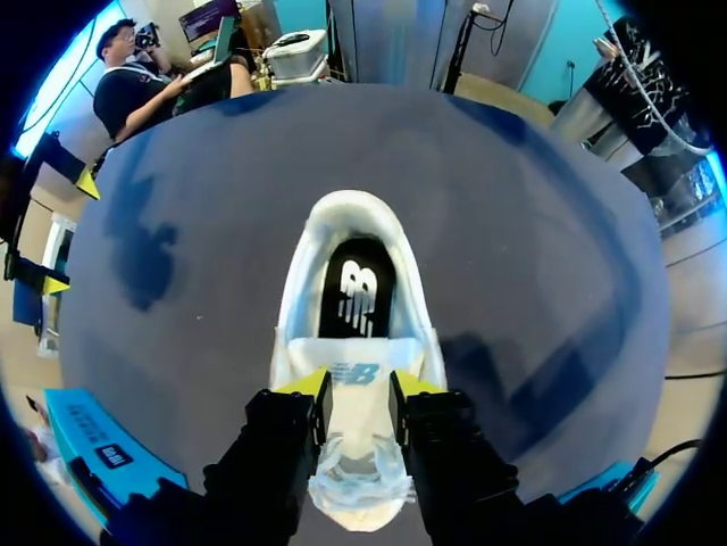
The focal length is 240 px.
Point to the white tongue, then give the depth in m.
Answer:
[360, 377], 0.114 m

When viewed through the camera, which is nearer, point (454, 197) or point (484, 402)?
point (484, 402)

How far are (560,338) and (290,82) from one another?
1725 millimetres

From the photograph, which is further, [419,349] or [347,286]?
[347,286]

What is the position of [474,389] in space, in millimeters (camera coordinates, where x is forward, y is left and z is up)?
(204, -113, -111)

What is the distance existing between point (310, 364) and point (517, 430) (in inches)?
9.80

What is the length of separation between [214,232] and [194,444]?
0.897ft

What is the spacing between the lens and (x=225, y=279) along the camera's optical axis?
0.239m

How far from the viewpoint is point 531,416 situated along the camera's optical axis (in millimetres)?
190

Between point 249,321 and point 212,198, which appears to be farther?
point 212,198

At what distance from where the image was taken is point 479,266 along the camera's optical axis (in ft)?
0.762

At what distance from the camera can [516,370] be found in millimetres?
205

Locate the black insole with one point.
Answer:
(358,291)

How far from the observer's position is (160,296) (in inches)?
9.32

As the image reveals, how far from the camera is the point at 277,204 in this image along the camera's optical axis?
0.257m

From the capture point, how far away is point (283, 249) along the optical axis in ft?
0.799

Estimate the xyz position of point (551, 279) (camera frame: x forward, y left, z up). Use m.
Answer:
(0.225, -0.231, -0.001)

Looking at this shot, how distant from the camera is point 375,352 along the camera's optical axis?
0.116 meters

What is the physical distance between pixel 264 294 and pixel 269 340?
4.8 centimetres
